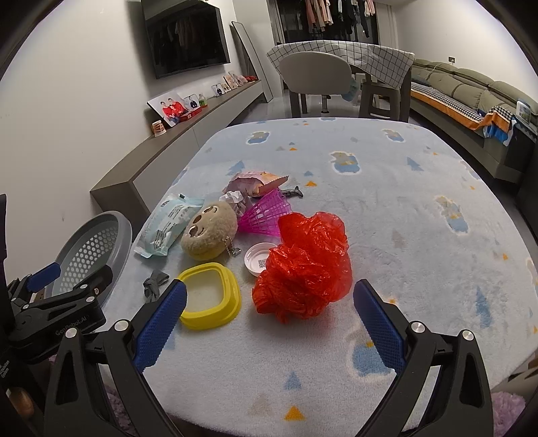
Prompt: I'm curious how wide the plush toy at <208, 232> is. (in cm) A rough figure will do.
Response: Looks like 7 cm.

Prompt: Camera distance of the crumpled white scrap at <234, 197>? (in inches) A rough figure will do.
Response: 10 in from the camera.

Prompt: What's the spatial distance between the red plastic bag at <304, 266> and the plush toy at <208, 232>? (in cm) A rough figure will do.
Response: I'd say 11 cm.

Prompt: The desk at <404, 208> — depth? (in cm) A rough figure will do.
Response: Approximately 25 cm.

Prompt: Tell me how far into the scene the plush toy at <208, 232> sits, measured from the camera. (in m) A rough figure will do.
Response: The plush toy at <208, 232> sits about 0.21 m away.

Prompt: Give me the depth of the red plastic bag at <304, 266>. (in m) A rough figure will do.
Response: The camera is 0.15 m from the red plastic bag at <304, 266>.

